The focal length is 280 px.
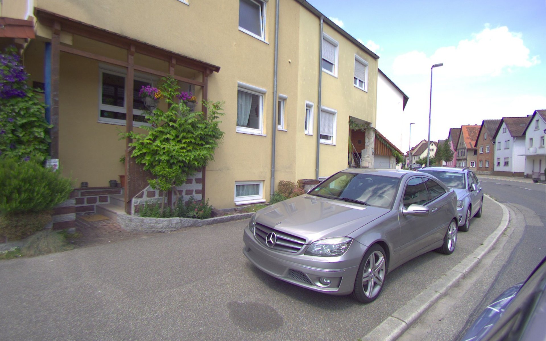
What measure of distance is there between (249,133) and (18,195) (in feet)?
17.6

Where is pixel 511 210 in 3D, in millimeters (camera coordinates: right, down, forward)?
(8697, 1501, 10150)

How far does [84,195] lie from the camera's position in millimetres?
6248

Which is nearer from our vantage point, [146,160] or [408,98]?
[146,160]

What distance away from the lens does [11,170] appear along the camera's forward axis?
375cm

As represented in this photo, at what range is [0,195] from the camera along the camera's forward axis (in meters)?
3.70

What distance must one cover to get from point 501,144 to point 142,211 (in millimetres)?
62433

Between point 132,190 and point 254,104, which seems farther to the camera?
point 254,104

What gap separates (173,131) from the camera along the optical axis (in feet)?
19.4

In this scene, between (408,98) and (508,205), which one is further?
(408,98)

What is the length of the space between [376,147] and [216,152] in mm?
11231

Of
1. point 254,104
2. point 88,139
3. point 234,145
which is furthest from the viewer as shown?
point 254,104

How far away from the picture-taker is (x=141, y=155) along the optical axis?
570 cm

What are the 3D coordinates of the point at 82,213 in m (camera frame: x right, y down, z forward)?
(-4.11, 0.98, 6.19)

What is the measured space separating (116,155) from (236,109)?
3322 mm

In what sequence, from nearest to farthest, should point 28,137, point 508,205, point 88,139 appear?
point 28,137 → point 88,139 → point 508,205

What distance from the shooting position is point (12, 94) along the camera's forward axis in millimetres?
4298

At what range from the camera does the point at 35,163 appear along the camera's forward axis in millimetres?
4020

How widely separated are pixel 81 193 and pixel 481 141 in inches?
2841

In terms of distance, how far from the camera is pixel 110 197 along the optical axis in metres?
6.61

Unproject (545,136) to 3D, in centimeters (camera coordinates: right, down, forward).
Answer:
(3532, -377, 3608)

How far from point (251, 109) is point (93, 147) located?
188 inches

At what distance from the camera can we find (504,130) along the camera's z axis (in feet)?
160
